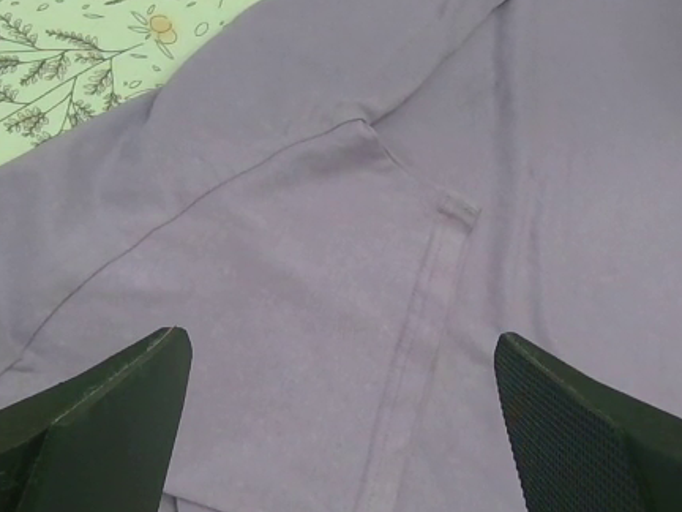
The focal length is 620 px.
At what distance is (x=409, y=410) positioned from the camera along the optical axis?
0.311 metres

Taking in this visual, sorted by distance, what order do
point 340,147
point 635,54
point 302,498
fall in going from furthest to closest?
point 635,54
point 340,147
point 302,498

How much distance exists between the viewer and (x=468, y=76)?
0.372m

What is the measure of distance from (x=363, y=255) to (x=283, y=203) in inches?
1.96

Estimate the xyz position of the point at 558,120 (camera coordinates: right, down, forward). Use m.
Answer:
(0.134, -0.083, 0.381)

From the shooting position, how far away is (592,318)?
35.4 cm

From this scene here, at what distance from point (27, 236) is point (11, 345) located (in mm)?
50

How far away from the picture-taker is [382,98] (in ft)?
1.152

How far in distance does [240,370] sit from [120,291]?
0.067m

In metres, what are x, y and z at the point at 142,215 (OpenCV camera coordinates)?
(-0.095, -0.019, 0.298)

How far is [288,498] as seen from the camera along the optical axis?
0.283 metres

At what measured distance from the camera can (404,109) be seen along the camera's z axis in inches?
13.95

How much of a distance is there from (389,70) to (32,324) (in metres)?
0.230

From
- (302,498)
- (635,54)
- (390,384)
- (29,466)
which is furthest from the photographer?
(635,54)

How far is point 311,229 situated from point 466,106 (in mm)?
124

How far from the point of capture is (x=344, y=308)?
0.315 m

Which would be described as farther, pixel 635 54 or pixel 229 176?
pixel 635 54

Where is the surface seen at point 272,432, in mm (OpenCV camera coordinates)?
(-32, 83, 291)

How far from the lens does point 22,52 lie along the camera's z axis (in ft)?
0.999

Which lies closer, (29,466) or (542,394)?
(29,466)

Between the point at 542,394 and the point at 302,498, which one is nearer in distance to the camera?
the point at 542,394

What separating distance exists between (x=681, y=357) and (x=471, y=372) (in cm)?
14.1

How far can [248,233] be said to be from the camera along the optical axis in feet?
1.020
